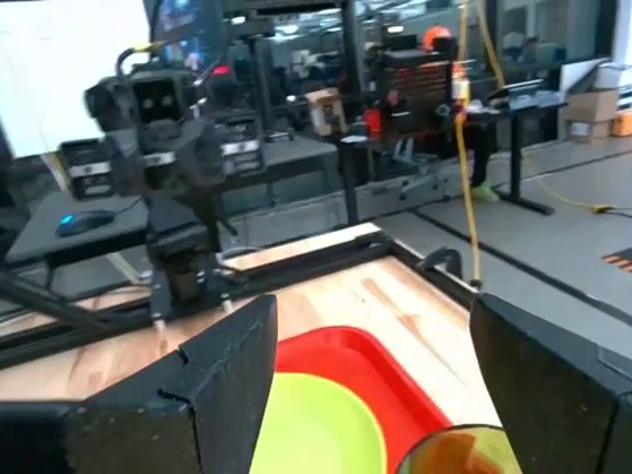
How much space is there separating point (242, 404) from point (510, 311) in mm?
59

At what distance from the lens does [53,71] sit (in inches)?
105.81

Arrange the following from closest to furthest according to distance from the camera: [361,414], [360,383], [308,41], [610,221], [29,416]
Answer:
[29,416] → [361,414] → [360,383] → [610,221] → [308,41]

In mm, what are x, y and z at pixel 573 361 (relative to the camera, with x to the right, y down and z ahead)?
(42, 20, 68)

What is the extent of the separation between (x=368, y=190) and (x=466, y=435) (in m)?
3.769

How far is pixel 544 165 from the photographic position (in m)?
4.358

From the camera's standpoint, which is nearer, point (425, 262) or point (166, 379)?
point (166, 379)

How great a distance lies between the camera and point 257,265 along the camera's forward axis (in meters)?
0.836

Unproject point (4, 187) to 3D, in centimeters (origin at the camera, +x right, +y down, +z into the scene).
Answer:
(-217.0, -34.5, 308.1)

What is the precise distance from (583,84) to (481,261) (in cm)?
337.4

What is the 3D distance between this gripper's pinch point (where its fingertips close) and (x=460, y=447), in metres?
0.161

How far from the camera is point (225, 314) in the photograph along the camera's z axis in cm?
70.2

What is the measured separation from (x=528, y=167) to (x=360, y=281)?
423.6cm

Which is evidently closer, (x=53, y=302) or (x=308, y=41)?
(x=53, y=302)

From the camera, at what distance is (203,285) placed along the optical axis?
28.59 inches

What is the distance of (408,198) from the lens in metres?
3.774

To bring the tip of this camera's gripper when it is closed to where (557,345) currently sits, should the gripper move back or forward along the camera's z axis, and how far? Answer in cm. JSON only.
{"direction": "back", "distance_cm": 3.4}

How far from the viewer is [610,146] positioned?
4.542 metres

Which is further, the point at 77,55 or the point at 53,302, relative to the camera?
the point at 77,55

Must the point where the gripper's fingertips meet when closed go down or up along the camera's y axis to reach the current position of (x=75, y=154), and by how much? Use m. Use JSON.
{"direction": "up", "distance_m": 0.096}

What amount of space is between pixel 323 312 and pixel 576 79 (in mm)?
5228

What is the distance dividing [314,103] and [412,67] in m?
0.792

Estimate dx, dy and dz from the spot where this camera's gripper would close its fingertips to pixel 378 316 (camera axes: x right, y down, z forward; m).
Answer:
(0.076, 0.098, 0.515)

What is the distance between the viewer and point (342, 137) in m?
2.732

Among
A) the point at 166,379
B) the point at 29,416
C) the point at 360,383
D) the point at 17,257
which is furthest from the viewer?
the point at 17,257

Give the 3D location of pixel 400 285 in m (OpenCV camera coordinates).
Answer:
(0.141, 0.079, 0.701)

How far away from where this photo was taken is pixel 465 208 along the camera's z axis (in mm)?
3487
